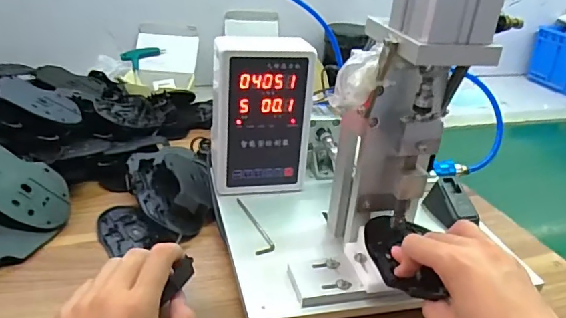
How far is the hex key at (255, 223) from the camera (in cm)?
55.4
